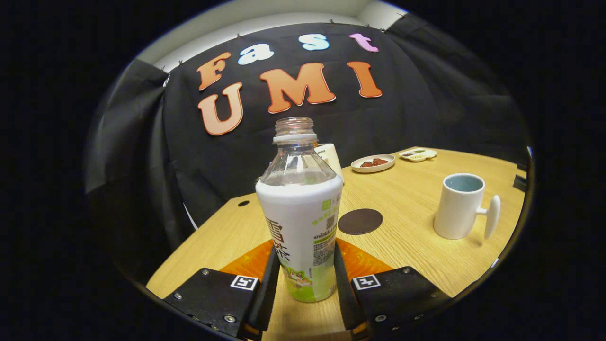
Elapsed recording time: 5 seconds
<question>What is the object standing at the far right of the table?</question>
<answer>It is a white mug with a handle.</answer>
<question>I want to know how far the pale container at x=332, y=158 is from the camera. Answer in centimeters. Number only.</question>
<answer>47.1</answer>
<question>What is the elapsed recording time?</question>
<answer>The elapsed recording time is 5 seconds.</answer>
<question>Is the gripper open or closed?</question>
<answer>The gripper is open, with its fingers spread to either side of the bottle.</answer>
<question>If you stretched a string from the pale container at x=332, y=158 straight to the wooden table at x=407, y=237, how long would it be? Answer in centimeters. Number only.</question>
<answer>34.2</answer>
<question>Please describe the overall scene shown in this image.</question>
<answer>A wide-angle view shows a light wooden table in front of a black fabric backdrop decorated with colourful letters. A plastic bottle stands at the centre between the gripper's fingers, with a mug, a dark round mat and some dishes elsewhere on the table.</answer>
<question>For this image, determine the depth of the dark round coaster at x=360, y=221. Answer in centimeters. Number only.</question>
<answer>26.3</answer>
